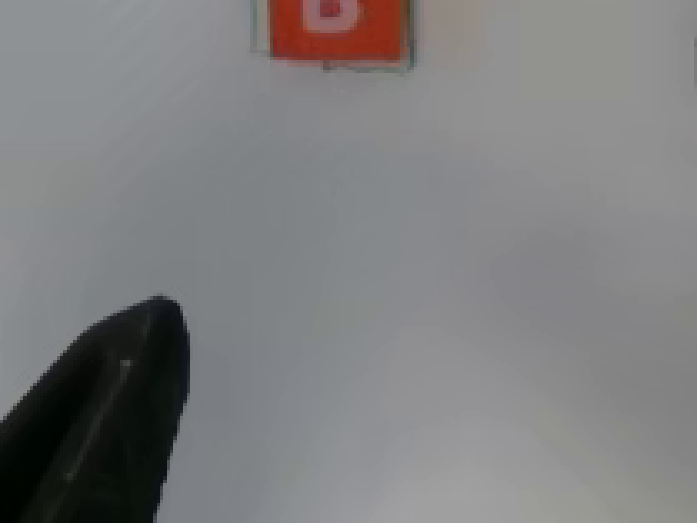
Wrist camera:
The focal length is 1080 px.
Find the depth of point <628, 191>. (in inches) -> The camera is 11.0 in from point <628, 191>.
What's the camera's distance to point <58, 38> in inches? -> The depth is 11.0 in.
What depth would a depth sensor at the camera report for point <401, 1> in inches? -> Maybe 10.1 in.
